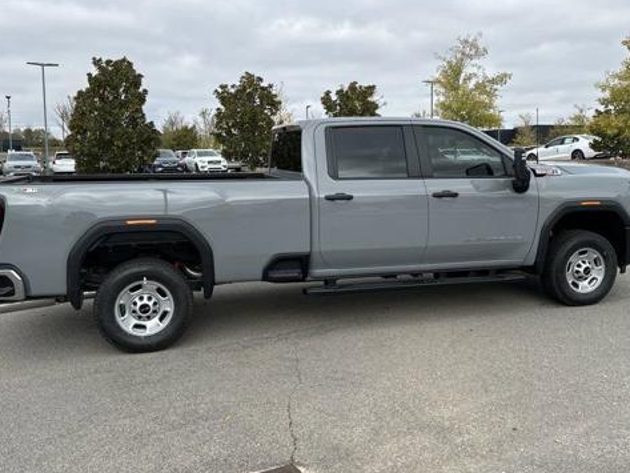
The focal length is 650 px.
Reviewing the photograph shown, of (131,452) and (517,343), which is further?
(517,343)

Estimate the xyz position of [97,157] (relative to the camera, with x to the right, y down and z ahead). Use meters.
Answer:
(-6.00, -2.18, 17.88)

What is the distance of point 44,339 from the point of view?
589 cm

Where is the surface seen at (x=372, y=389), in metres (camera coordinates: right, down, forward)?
(0.40, 1.06, 4.51)

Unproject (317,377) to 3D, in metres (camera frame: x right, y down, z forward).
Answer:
(0.02, 1.03, 4.76)

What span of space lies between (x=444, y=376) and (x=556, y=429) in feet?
3.38

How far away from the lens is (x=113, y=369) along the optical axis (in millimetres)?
5039

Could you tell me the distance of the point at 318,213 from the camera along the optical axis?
563 cm

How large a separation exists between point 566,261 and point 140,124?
14.4 m

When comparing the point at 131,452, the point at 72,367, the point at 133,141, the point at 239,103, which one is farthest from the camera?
the point at 239,103

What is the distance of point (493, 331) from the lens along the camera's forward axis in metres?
5.81

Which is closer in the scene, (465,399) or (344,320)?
(465,399)

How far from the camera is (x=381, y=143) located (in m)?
6.02

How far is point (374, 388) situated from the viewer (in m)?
4.53

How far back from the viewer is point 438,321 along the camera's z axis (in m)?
6.15

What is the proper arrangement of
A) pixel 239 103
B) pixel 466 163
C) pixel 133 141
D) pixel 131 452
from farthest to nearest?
pixel 239 103
pixel 133 141
pixel 466 163
pixel 131 452

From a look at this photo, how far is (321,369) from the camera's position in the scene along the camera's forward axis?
492 centimetres

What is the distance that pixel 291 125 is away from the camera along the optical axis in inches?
256

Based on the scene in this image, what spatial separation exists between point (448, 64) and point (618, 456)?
28.3 metres

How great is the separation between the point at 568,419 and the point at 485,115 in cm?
2598

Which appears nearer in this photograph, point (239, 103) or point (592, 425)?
point (592, 425)

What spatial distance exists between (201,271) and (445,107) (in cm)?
2505

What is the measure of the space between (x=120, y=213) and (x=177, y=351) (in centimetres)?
124
